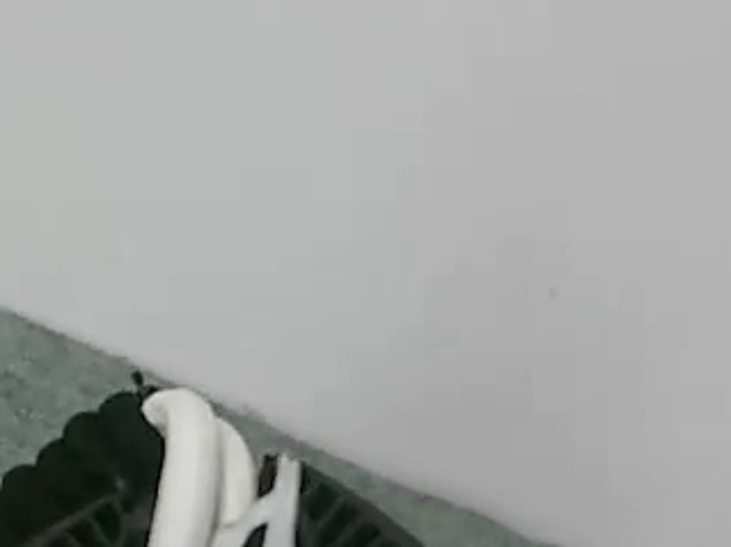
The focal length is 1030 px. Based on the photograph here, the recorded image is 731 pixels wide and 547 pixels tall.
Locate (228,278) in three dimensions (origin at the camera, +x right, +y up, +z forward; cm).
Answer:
(-6.4, -0.2, 47.6)

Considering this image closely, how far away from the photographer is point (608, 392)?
48.1cm

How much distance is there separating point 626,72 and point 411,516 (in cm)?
24.0

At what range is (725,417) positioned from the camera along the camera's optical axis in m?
0.478

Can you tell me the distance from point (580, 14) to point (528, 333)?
147 mm

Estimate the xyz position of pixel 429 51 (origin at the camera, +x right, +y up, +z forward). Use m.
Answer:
(0.025, 0.086, 0.402)

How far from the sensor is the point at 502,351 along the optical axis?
1.565 ft

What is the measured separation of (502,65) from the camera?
0.401 m

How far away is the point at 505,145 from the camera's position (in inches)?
16.49

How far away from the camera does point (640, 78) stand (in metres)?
0.397

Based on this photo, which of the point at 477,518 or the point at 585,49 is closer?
the point at 585,49

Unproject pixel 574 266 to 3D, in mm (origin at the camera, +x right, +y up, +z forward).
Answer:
(88, 3, 445)

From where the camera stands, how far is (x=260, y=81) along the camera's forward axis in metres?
0.420

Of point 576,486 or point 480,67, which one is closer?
point 480,67

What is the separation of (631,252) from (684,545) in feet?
0.553

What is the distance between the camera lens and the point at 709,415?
478 mm

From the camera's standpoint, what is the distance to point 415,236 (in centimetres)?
44.9

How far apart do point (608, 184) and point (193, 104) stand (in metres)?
0.173

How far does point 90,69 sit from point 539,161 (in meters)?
0.190
